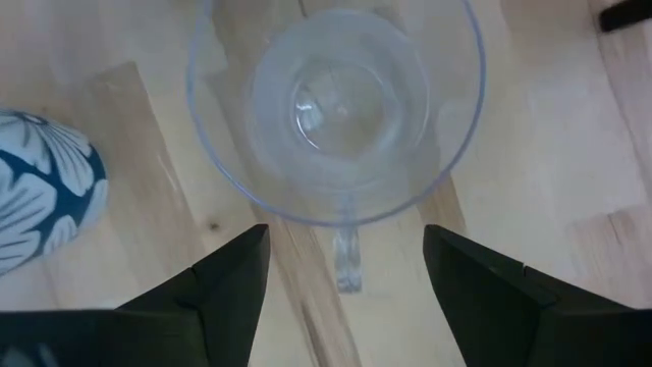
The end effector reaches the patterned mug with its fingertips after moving 121 mm to the left, 13 mm up and 30 mm forward.
